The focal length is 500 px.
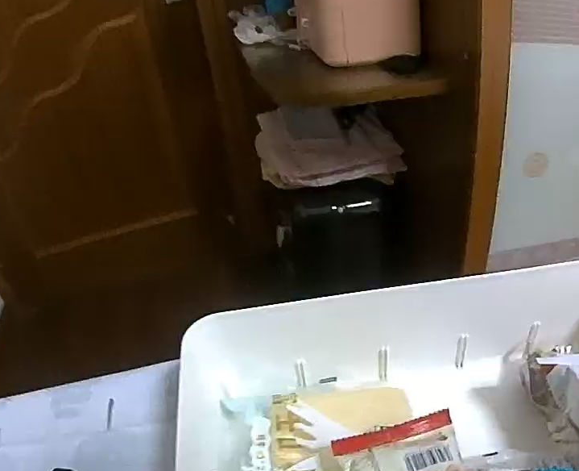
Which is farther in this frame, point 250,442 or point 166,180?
point 166,180

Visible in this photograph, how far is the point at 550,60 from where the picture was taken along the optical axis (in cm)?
68.7

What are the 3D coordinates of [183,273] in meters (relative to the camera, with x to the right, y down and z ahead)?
(-0.334, 0.113, 1.539)

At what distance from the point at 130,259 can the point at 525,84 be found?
47.88 inches

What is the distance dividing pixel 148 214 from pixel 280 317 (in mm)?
1216

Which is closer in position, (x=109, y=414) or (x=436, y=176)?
(x=109, y=414)

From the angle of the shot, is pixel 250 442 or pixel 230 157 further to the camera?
pixel 230 157

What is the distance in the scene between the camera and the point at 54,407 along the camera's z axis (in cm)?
37.0

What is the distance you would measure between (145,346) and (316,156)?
0.703 m

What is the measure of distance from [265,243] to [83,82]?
71.7 cm

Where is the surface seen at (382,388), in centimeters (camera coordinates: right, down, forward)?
(6.4, 10.2, 32.2)

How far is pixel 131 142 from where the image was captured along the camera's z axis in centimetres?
130.9

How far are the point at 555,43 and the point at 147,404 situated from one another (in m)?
0.761

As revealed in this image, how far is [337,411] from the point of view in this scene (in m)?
0.296

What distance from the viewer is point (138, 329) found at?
136.7 centimetres

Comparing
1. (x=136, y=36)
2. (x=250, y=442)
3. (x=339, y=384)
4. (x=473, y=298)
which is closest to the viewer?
(x=250, y=442)

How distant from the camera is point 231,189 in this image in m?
1.440

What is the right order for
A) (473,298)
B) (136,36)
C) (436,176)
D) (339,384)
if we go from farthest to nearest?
(136,36) → (436,176) → (339,384) → (473,298)

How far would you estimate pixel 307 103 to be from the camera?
76.4 centimetres

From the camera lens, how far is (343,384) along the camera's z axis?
1.126ft

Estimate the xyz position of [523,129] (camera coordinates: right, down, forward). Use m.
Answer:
(0.384, -0.192, 0.754)

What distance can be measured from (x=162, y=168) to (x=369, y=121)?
0.593 m

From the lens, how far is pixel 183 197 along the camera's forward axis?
56.51 inches
